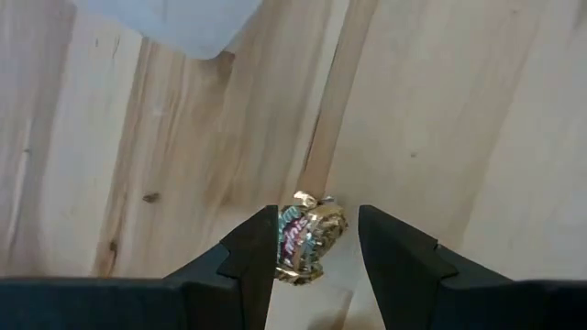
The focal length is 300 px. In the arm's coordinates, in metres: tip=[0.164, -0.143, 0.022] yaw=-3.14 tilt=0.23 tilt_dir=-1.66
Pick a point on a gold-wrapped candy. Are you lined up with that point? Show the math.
Gold-wrapped candy: at (307, 240)
Where the gripper would land: (317, 203)
Offset right in the image ≈ -0.005 m
Offset up in the image ≈ -0.014 m
Image right, in the arm's axes = (cos(yaw), sin(yaw)) = (cos(-3.14), sin(-3.14)) = (-1.000, -0.002)
Image up, in the arm's axes = (-sin(yaw), cos(yaw)) = (0.002, -1.000)
Move = offset right × image right + offset up × image up = -0.005 × (-1.000, -0.002) + (-0.014) × (0.002, -1.000) = (0.005, 0.014) m
New position = tip + move = (0.164, -0.143) + (0.005, 0.014) = (0.169, -0.129) m
Distance to move = √(0.005² + 0.014²) = 0.015 m
Lined up (within 0.02 m)? 0.015 < 0.02, so yes
